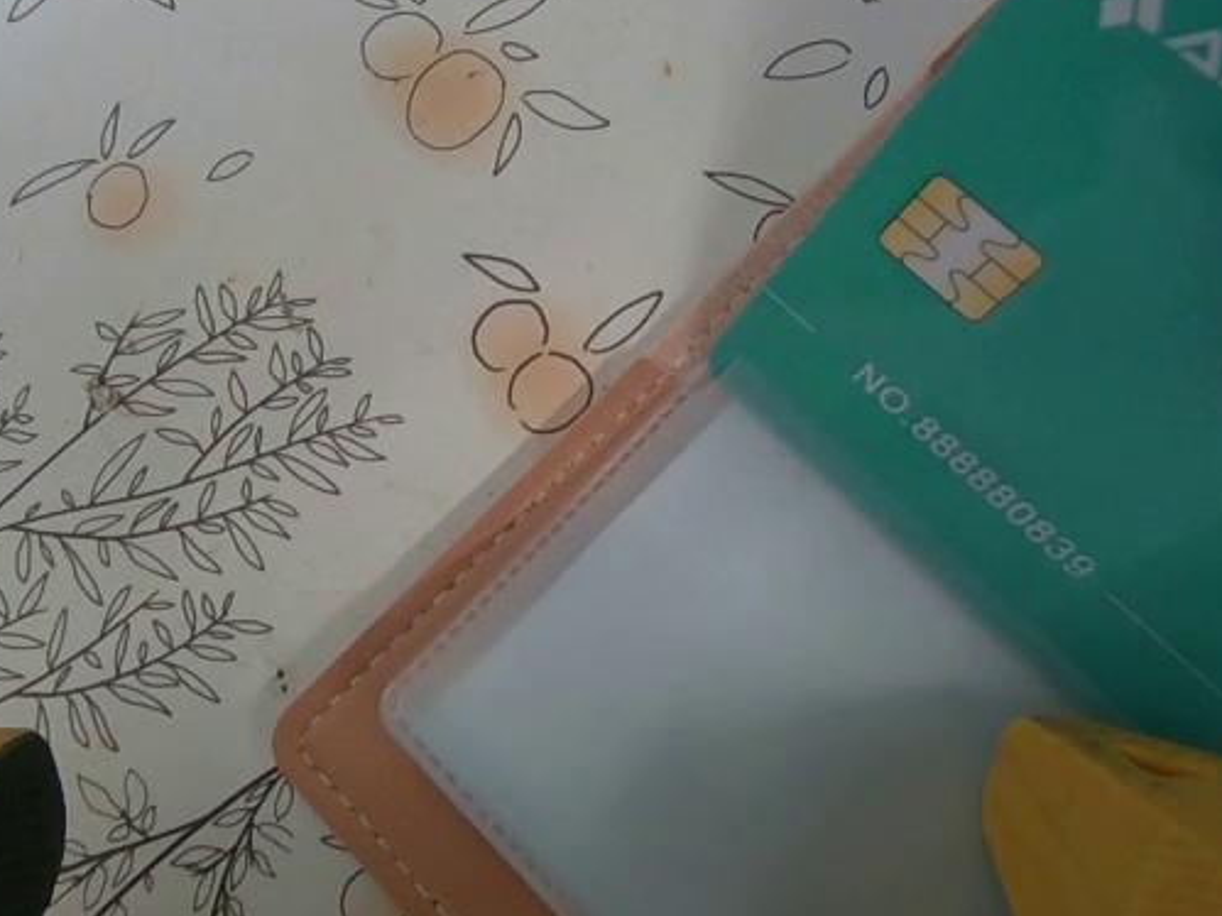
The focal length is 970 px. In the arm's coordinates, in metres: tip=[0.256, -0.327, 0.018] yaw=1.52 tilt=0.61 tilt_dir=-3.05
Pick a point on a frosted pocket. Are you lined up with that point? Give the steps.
Frosted pocket: pixel (757, 709)
Spot straight below the gripper: (525, 765)
Gap right in the picture ≈ 0.024 m
Gap up in the picture ≈ 0.005 m
Picture right, in the arm's axes = (cos(yaw), sin(yaw)) = (cos(1.52), sin(1.52)) = (0.051, 0.999)
Picture up, in the arm's axes = (-sin(yaw), cos(yaw)) = (-0.999, 0.051)
Move = gap right · picture right + gap up · picture up = 0.024 · (0.051, 0.999) + 0.005 · (-0.999, 0.051) = (-0.004, 0.024) m
New position = tip + move = (0.256, -0.327) + (-0.004, 0.024) = (0.252, -0.303) m
Distance to move = √((-0.004)² + 0.024²) = 0.024 m
Lined up (within 0.02 m)? 0.024 ≥ 0.02, so no
